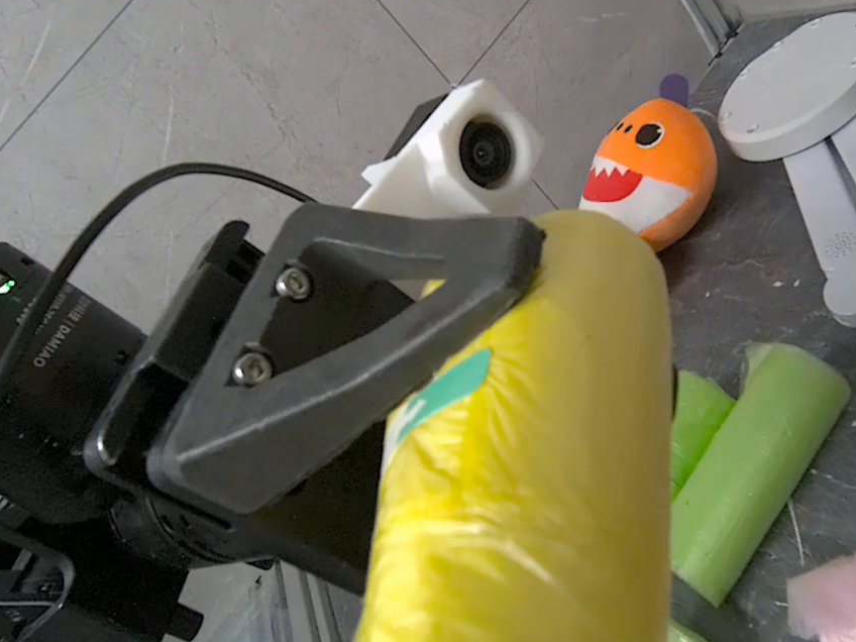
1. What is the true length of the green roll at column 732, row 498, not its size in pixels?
13.1 centimetres
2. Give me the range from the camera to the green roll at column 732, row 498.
36.1 centimetres
